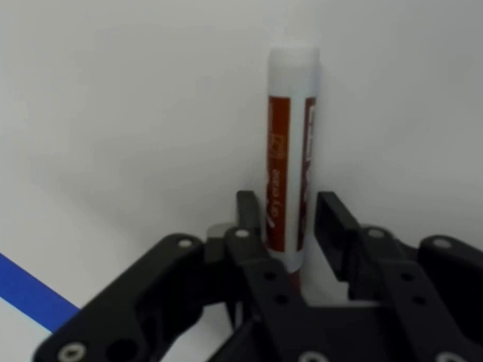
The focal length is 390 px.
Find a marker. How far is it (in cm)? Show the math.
Pixel: (294, 141)
Opposite edges: (266, 162), (311, 165)
Span in pixels = sqrt((311 - 266)^2 + (165 - 162)^2) = 45 px
Real span: about 1.8 cm
Depth = focal length * real span / span in pixels = 390 * 1.8 / 45 = 15.6 cm
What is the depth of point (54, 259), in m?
0.193
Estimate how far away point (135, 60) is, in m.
0.159
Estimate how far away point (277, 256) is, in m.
0.167
